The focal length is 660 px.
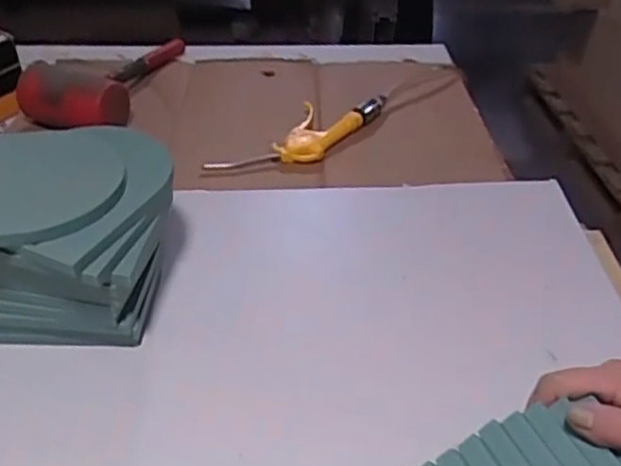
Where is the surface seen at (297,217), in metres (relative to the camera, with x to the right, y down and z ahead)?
(-0.015, -0.016, 0.717)

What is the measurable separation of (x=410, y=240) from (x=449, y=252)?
0.161ft

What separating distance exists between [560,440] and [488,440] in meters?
0.042

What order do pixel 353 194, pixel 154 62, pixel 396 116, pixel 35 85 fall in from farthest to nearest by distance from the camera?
pixel 154 62
pixel 396 116
pixel 35 85
pixel 353 194

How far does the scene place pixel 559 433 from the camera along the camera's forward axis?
0.372m

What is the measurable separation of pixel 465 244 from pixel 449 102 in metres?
0.368

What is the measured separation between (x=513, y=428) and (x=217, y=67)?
95.6 centimetres

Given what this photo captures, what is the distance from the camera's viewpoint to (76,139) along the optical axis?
606 mm

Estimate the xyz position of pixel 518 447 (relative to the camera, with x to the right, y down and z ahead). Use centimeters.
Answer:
(11.6, 11.9, 36.4)

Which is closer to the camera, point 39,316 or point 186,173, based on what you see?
point 39,316

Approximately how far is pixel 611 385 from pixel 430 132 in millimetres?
682

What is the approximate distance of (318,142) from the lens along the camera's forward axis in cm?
85.0

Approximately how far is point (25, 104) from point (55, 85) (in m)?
0.047

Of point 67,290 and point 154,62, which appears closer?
point 67,290

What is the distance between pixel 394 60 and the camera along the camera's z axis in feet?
3.931

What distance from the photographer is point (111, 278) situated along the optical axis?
0.504m

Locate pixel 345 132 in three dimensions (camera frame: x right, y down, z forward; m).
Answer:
(0.048, -0.138, 0.910)

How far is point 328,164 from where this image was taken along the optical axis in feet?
2.776

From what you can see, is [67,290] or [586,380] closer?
[586,380]

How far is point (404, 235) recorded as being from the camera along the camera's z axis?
0.741 meters

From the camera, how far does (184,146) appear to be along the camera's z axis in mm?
1448

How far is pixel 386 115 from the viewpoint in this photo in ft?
3.156

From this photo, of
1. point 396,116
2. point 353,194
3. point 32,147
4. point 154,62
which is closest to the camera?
point 32,147
